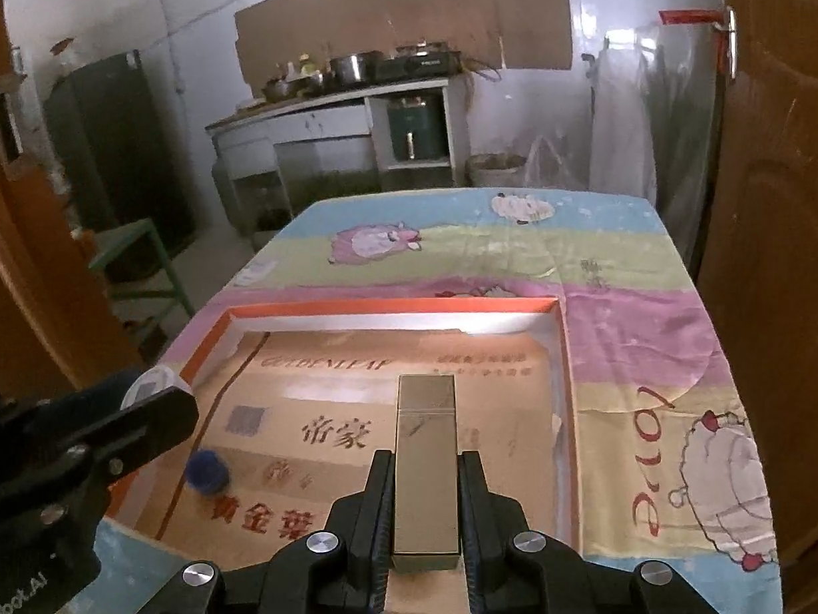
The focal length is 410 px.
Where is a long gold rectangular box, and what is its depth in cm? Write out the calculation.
Location: (426, 467)
Edges: (395, 473), (458, 473)
Span in the image = 458 - 395 = 63 px
Real span ≈ 1.7 cm
Depth = focal length · real span / span in the image = 410 · 1.7 / 63 = 11.1 cm
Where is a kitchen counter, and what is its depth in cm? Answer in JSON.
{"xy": [331, 107], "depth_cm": 144.8}
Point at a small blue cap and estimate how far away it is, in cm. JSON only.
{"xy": [206, 471], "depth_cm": 23.9}
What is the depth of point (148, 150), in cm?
197.7
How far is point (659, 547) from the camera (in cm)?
18.3
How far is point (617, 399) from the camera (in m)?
0.263
